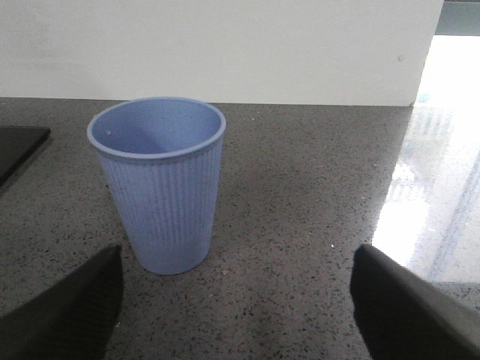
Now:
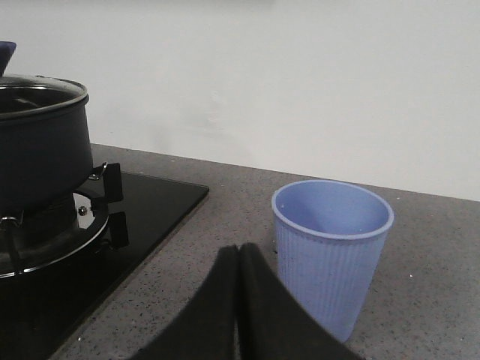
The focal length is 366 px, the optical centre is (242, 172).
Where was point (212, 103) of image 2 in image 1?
[37, 26]
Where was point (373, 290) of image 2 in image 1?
[232, 205]
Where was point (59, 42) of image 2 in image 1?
out of view
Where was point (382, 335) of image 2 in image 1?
[238, 246]
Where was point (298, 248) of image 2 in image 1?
[123, 177]
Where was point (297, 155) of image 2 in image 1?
[153, 80]
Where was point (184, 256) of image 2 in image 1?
[19, 211]
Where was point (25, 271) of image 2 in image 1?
out of view
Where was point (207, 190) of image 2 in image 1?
[47, 131]
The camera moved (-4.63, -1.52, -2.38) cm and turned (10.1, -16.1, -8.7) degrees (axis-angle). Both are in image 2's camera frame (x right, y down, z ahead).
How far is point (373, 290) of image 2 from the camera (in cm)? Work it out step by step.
Same point in image 1: (232, 205)
Lens distortion: small
Corrected for the turn = (232, 205) rotated by (-10.1, 16.1, 8.7) degrees = (328, 280)
Disparity in x = 328 − 373 = -45 px
Pixels from centre = 328 − 242 = 86 px
Depth = (focal length × move right − pixels from centre × move ahead) / disparity = (366 × (-4.63) − 86 × (-2.38)) / (-45) = (-1694.58 − (-204.68)) / (-45) = -1489.9 / (-45) = 33.1 cm
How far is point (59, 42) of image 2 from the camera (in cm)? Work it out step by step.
Same point in image 1: out of view, so can't triangulate
Depth ≈ 61.8 cm
